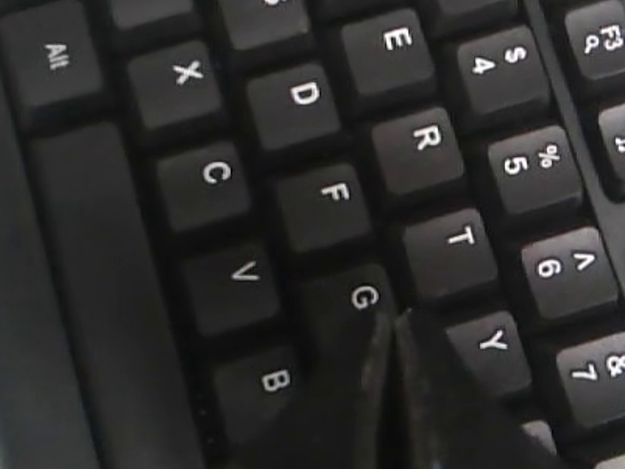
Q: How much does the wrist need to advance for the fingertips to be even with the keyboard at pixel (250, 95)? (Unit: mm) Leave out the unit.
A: 35
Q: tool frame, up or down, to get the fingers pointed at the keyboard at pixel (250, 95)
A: up
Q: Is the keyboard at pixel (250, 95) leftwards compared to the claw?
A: yes
